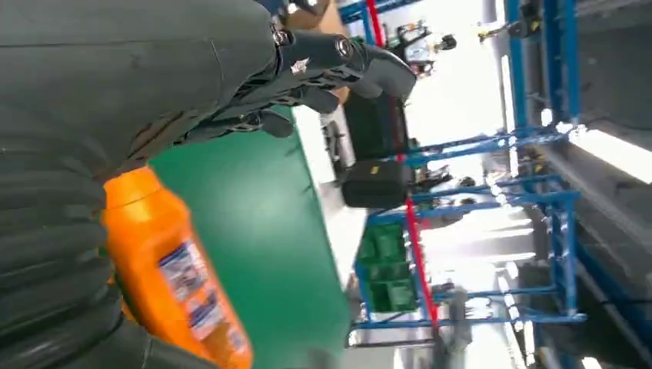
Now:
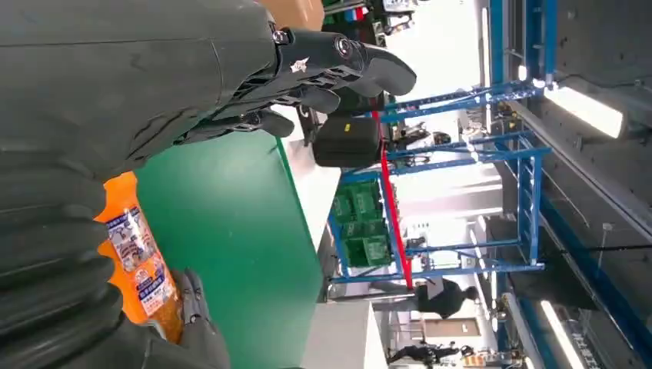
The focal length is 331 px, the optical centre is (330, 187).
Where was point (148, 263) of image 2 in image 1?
[199, 292]
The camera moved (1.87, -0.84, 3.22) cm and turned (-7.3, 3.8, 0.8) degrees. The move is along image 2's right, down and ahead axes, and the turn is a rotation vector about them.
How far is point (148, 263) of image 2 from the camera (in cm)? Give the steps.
In image 1: (199, 292)
Lens distortion: small
With the camera's turn undone = (199, 292) rotated by (7.3, -3.8, -0.8) degrees = (179, 251)
Shift in x = 179 - 148 = 31 px
Pixels from centre = 179 - 330 = -151 px
Depth = (focal length * move right - pixels from centre * move ahead) / shift = (331 * 1.87 - (-151) * 3.22) / 31 = (618.97 - (-486.22)) / 31 = 1105.19 / 31 = 35.7 cm
